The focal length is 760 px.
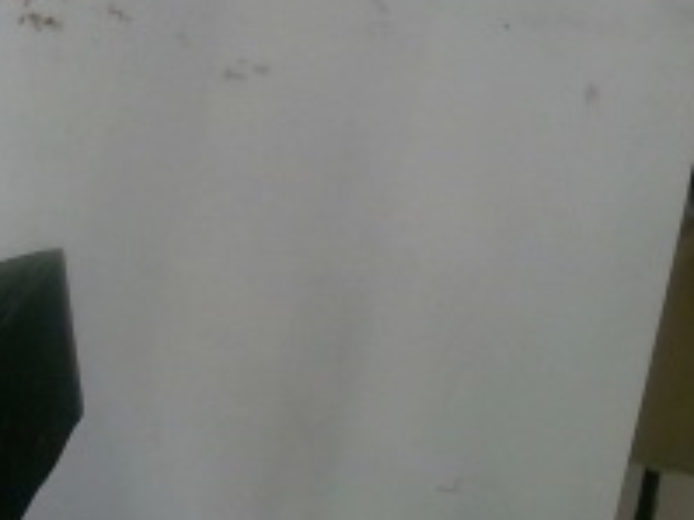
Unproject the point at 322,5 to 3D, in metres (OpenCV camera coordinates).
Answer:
(-0.009, -0.088, 0.257)

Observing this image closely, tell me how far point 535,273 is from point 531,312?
0.045ft

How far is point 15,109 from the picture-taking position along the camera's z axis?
25.9 centimetres

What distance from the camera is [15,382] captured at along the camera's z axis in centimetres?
7.9

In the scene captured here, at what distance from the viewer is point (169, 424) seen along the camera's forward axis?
0.273 meters

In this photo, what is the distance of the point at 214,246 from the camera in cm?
26.6

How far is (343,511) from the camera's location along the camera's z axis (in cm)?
27.7

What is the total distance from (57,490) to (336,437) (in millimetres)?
103

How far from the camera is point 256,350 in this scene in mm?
271

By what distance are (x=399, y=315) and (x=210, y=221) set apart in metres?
0.074

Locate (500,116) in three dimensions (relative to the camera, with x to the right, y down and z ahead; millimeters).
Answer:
(53, -50, 262)

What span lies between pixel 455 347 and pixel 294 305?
0.059 metres

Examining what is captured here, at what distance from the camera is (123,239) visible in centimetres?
26.5

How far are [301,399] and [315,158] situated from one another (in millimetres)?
86

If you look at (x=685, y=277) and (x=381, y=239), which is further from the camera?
(x=685, y=277)

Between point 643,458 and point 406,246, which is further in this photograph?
point 643,458

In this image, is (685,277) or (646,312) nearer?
(646,312)

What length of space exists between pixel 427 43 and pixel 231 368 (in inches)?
5.23

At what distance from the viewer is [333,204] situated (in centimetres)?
26.5

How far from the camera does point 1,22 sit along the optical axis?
256 mm

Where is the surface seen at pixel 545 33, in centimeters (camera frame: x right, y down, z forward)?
(6.8, -7.8, 25.9)
